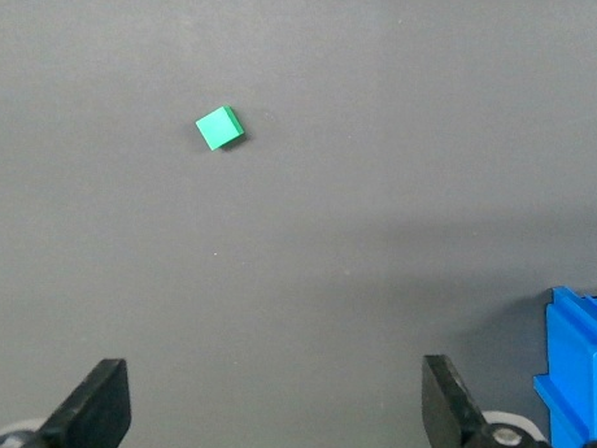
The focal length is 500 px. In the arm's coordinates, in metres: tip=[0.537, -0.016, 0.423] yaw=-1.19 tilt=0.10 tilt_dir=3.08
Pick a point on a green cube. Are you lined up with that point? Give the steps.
Green cube: at (219, 127)
Spot straight below the gripper: (315, 189)
Gap right in the picture ≈ -0.102 m
Gap up in the picture ≈ 0.073 m
Picture right, in the arm's axes = (cos(yaw), sin(yaw)) = (cos(-1.19), sin(-1.19)) = (0.372, -0.928)
Picture up, in the arm's axes = (-sin(yaw), cos(yaw)) = (0.928, 0.372)
Move = gap right × picture right + gap up × picture up = -0.102 × (0.372, -0.928) + 0.073 × (0.928, 0.372) = (0.030, 0.122) m
New position = tip + move = (0.537, -0.016) + (0.030, 0.122) = (0.567, 0.106) m
Length of the move = √(0.030² + 0.122²) = 0.126 m
Lined up (within 0.02 m)? 0.126 ≥ 0.02, so no
